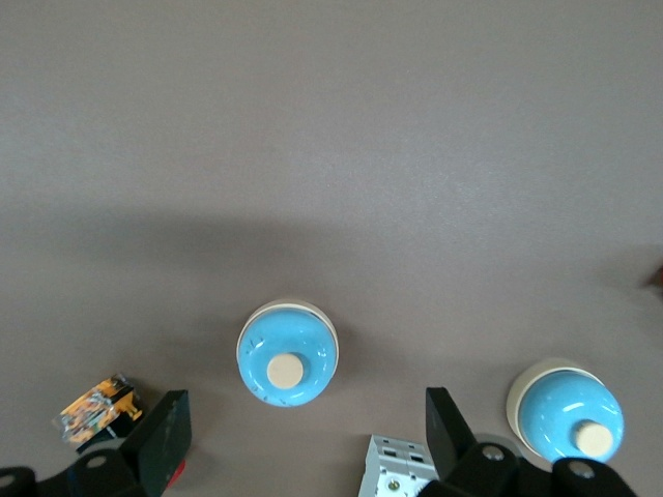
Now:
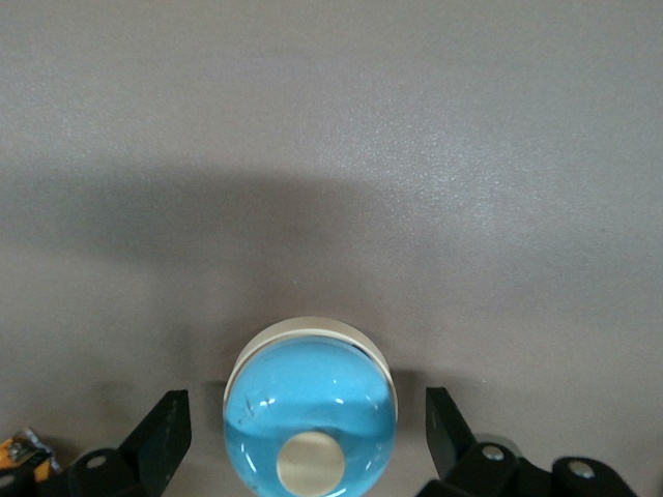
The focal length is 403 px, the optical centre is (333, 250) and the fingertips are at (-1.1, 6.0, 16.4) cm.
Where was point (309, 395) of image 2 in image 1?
[284, 337]
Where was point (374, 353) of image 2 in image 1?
[323, 317]
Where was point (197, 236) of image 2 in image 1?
[219, 253]
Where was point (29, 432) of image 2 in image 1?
[120, 375]
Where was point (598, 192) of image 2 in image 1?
[451, 220]
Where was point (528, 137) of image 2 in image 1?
[407, 190]
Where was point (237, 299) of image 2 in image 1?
[244, 289]
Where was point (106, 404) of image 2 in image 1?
[167, 356]
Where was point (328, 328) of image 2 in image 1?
[296, 303]
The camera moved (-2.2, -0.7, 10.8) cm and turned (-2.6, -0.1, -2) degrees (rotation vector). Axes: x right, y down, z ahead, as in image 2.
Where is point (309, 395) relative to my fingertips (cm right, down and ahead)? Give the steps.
Same point in image 1: (284, 337)
Lens distortion: small
Corrected for the turn = (284, 337) rotated by (2.6, 0.1, 2) degrees = (282, 316)
Disparity in y = 316 - 395 = -79 px
Pixels from centre = 316 - 250 = 66 px
Depth = (focal length * move down - pixels from centre * move ahead) / disparity = (403 * (-0.7) - 66 * 10.8) / (-79) = (-282.1 - 712.8) / (-79) = -994.9 / (-79) = 12.6 cm
Right of the camera = (x - centre x) * depth / focal length = (309 - 333) * 12.6 / 403 = -0.8 cm
Down from the camera = (y - centre y) * depth / focal length = (395 - 250) * 12.6 / 403 = 4.5 cm
Offset = (right, down, depth) - fingertips = (-0.8, 4.5, 12.6) - (-1.1, 6.0, 16.4) = (0.3, -1.5, -3.8) cm
Between the fingers? no
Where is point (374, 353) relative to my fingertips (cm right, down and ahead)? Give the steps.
Same point in image 1: (323, 317)
Lens distortion: small
Corrected for the turn = (323, 317) rotated by (2.6, 0.1, 2) degrees = (322, 298)
Disparity in y = 298 - 353 = -55 px
Pixels from centre = 298 - 250 = 48 px
Depth = (focal length * move down - pixels from centre * move ahead) / disparity = (403 * (-0.7) - 48 * 10.8) / (-55) = (-282.1 - 518.4) / (-55) = -800.5 / (-55) = 14.6 cm
Right of the camera = (x - centre x) * depth / focal length = (374 - 333) * 14.6 / 403 = 1.5 cm
Down from the camera = (y - centre y) * depth / focal length = (353 - 250) * 14.6 / 403 = 3.7 cm
Offset = (right, down, depth) - fingertips = (1.5, 3.7, 14.6) - (-1.1, 6.0, 16.4) = (2.6, -2.3, -1.8) cm
Between the fingers? no
